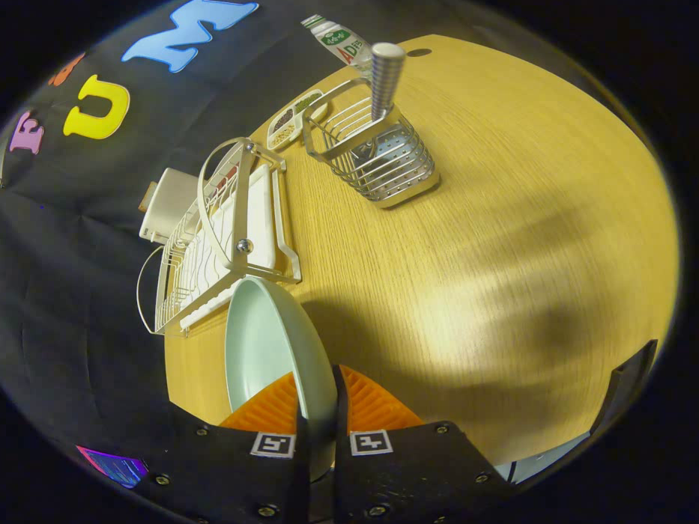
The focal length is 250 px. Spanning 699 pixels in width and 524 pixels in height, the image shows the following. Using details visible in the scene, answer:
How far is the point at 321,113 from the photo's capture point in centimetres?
35.0

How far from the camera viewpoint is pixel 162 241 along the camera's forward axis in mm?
482

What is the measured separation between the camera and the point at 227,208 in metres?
0.43

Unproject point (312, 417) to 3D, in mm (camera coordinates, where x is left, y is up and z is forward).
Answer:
(14, -74, 81)

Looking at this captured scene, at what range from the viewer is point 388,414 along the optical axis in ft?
0.27

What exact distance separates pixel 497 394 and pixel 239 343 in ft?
0.79

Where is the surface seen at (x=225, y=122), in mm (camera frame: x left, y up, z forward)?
(367, 508, 571)

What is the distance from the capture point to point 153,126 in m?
0.46

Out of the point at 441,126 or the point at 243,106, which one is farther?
the point at 243,106

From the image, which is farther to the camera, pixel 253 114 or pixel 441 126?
pixel 253 114

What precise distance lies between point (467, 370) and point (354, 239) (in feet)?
0.56

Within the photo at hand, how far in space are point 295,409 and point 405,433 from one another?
0.05m

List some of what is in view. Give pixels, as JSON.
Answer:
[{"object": "wire basket", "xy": [373, 154]}, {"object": "pale green plate", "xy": [266, 345]}, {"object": "white dish rack", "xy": [228, 233]}]

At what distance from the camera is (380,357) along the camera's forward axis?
187mm

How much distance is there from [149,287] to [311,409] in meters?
1.06

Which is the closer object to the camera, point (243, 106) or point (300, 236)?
point (300, 236)

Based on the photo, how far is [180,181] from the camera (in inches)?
20.53

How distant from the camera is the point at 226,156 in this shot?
558mm
